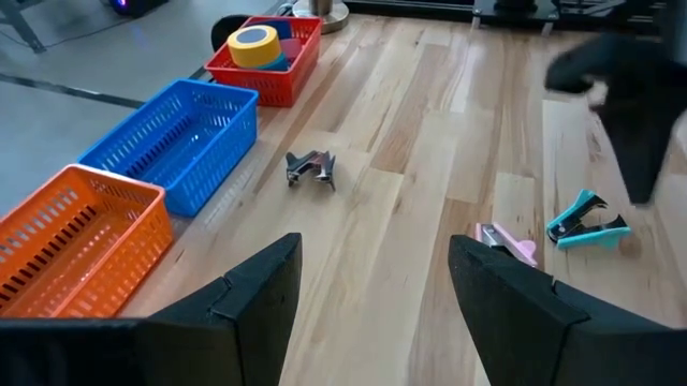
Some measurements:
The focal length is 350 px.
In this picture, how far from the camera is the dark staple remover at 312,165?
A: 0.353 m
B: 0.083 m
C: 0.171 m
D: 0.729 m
A
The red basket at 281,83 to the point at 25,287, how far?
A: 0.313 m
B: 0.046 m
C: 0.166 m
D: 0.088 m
A
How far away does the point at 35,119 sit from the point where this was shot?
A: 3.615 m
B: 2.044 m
B
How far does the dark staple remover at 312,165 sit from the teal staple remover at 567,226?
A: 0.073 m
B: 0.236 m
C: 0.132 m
B
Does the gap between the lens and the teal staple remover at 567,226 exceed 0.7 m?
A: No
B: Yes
A
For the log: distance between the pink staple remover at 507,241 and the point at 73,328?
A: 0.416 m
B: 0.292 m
B
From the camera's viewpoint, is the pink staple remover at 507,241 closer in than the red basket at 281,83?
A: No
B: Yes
B
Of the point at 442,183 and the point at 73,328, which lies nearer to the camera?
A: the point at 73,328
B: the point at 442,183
A
